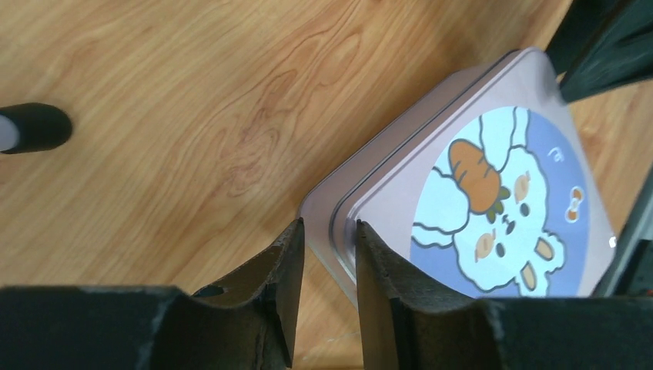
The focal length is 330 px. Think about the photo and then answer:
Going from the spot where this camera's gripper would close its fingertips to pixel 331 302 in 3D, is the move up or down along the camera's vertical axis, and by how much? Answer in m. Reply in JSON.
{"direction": "down", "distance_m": 0.057}

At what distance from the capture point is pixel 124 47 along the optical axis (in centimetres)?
15.9

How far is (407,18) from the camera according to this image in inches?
9.08

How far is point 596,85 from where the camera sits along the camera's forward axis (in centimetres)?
19.0

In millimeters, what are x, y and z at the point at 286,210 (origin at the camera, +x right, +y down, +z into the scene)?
(-27, 13, 200)

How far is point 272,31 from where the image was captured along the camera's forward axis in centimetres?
19.0

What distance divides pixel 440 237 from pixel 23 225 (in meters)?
0.197

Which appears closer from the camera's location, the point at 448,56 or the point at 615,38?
the point at 615,38

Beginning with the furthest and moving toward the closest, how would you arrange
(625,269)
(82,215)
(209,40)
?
(625,269), (209,40), (82,215)

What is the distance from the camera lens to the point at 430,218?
17.2 cm

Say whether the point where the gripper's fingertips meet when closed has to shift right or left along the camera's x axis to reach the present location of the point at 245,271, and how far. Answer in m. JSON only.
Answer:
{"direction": "left", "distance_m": 0.022}

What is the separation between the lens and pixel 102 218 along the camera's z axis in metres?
0.159

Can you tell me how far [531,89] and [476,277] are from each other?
0.119 meters

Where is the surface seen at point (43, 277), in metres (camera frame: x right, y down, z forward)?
(-0.132, 0.041, 0.150)

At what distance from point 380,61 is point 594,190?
181 mm

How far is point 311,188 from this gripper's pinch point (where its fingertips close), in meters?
0.060

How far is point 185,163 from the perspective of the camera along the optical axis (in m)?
0.174

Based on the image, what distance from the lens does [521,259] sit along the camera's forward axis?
20.6 cm

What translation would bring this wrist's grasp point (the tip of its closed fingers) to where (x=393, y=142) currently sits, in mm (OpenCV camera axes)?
(35, -43, 38)

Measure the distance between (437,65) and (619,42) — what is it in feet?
0.338

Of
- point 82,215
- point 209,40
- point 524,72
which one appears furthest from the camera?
point 524,72

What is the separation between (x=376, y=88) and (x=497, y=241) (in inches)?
4.82

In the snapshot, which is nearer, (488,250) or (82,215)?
(82,215)

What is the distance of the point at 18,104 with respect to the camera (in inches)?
5.63

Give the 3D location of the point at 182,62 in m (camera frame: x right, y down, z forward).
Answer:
(-0.077, -0.065, 0.170)

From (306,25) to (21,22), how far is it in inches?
5.26
